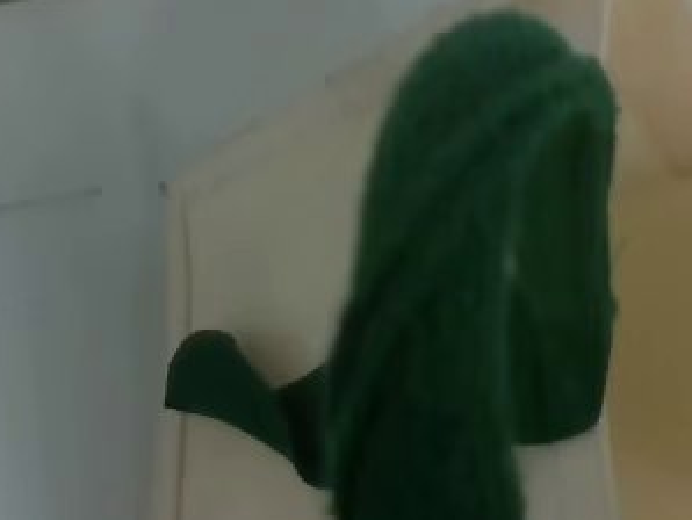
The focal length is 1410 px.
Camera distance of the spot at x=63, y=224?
52.3 cm
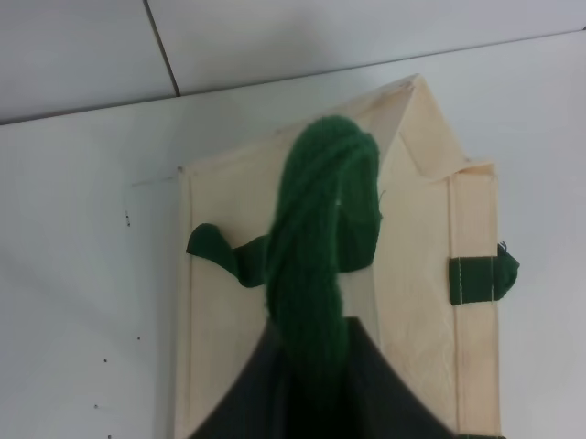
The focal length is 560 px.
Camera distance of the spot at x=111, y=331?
48.5 cm
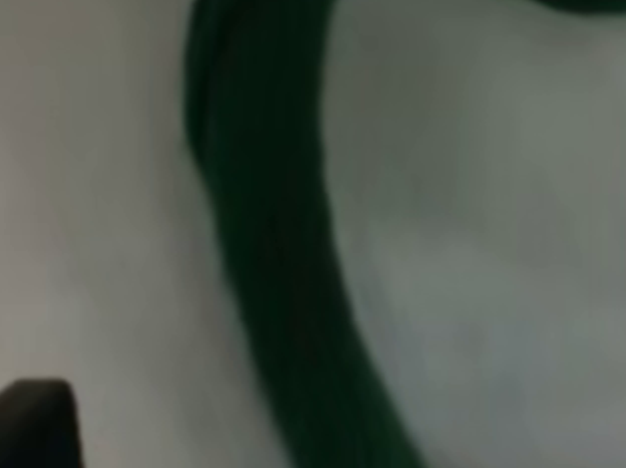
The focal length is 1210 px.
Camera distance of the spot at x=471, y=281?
18.6 cm
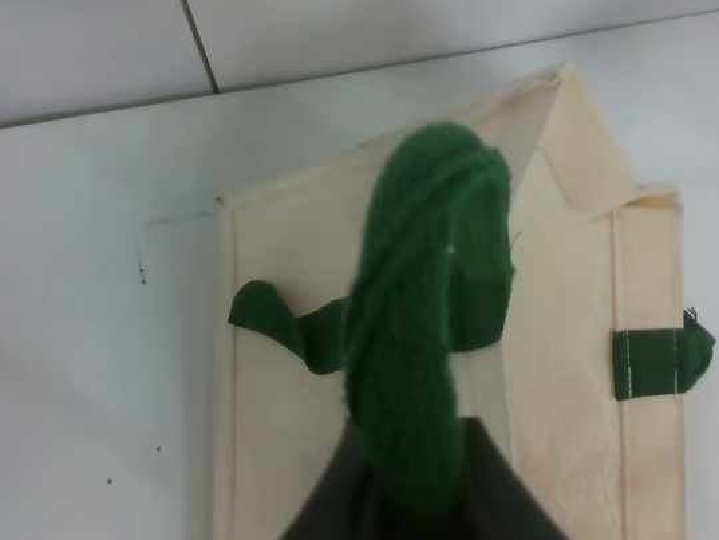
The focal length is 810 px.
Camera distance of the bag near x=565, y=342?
44.7 cm
